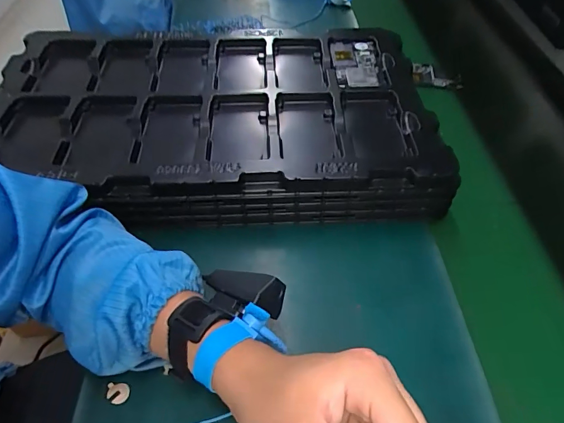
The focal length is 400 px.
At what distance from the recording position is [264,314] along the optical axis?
303 millimetres

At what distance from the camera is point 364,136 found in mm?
501

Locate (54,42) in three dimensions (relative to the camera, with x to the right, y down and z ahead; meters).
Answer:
(-0.324, -0.240, 0.581)

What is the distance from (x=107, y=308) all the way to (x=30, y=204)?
0.369 ft

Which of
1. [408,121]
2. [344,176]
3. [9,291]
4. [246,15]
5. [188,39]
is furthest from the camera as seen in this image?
[246,15]

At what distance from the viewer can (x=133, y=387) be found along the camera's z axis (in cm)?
34.6

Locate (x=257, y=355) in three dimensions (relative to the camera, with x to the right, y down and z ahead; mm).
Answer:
(-16, 99, 269)

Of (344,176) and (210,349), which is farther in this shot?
(344,176)

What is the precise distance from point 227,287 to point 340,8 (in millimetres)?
696

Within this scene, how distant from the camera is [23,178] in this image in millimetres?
335

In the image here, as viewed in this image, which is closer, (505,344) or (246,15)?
(505,344)

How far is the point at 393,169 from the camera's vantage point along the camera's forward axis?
43.6 centimetres

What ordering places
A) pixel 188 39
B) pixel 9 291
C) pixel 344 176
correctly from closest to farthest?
pixel 9 291
pixel 344 176
pixel 188 39

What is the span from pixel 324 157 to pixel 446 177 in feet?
0.436

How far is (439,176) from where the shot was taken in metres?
0.430

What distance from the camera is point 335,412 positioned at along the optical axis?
21.7cm

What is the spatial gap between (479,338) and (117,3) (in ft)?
3.599

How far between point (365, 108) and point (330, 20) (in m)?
0.354

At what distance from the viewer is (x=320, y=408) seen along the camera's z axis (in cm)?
21.2

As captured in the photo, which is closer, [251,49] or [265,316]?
[265,316]

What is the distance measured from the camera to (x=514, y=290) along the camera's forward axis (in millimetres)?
525

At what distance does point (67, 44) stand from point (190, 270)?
1.423 ft

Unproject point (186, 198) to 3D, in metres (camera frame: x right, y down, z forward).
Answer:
(-0.101, -0.013, 0.425)
